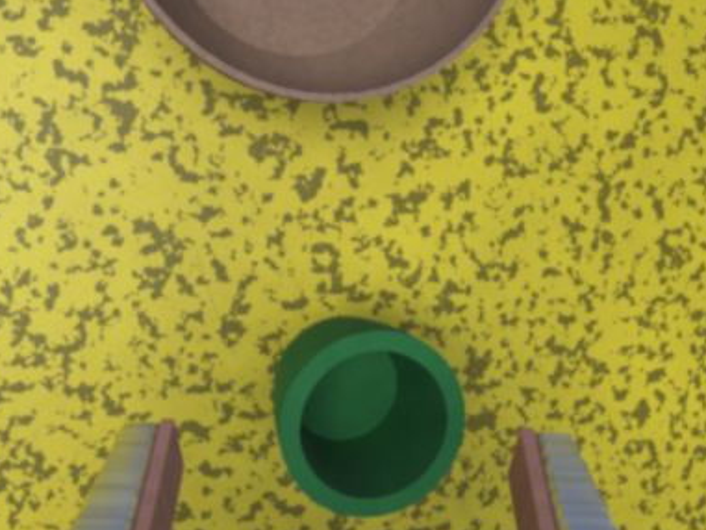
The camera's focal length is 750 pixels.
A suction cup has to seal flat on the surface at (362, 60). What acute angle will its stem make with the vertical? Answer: About 59 degrees
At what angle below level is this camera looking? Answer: About 73 degrees
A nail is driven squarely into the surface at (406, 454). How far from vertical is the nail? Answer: About 85 degrees
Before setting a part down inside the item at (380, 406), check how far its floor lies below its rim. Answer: About 2.9 centimeters
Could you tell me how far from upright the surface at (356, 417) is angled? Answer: About 90 degrees
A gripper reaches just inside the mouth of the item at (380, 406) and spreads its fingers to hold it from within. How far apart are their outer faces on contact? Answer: About 3.4 centimeters
